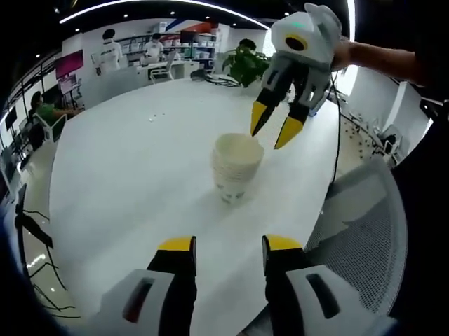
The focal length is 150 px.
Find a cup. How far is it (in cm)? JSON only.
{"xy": [237, 153], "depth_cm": 23.4}
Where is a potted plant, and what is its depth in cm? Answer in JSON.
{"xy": [247, 64], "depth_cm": 64.4}
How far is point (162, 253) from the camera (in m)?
0.074
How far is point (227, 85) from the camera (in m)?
0.924
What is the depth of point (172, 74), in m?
2.662
